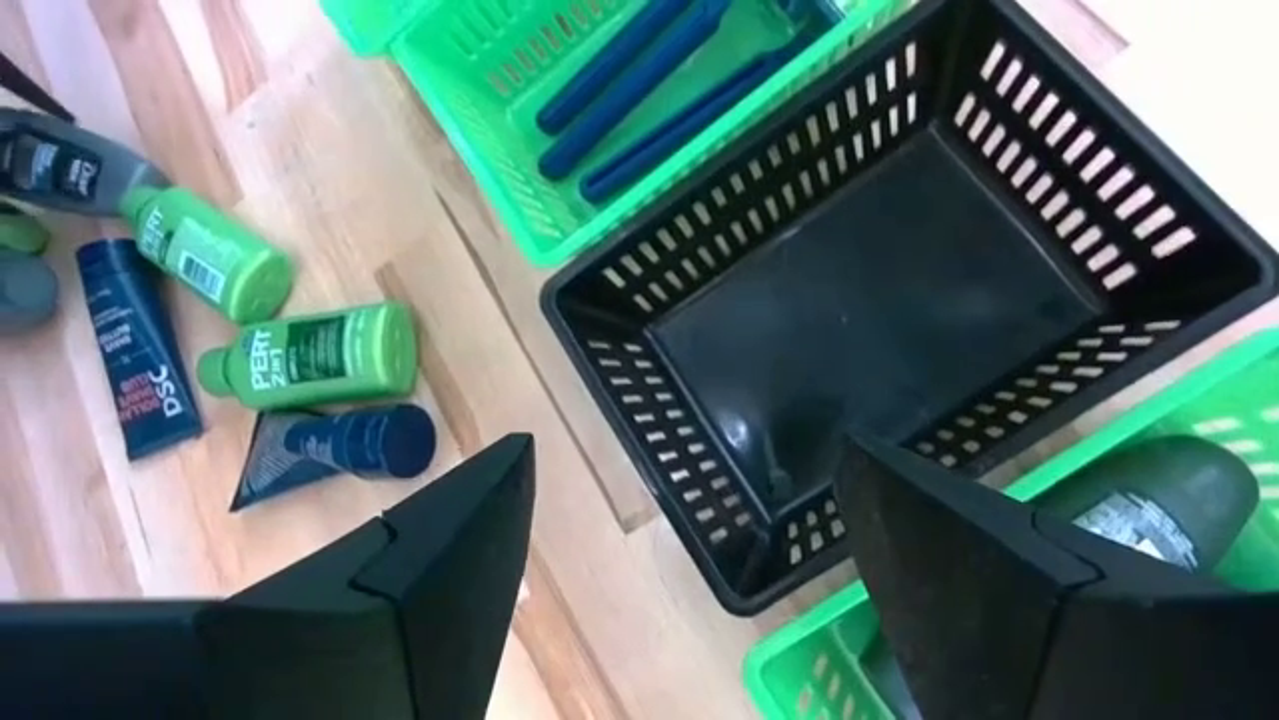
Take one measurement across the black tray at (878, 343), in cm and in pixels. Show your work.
Physical size ≈ 15.5 cm
Opposite edges: (622, 441), (1140, 123)
Size in pixels = √((1140 - 622)² + (441 - 123)²) = 608 px
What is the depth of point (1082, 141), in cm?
17.3
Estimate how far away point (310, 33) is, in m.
0.32
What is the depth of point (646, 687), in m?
0.23
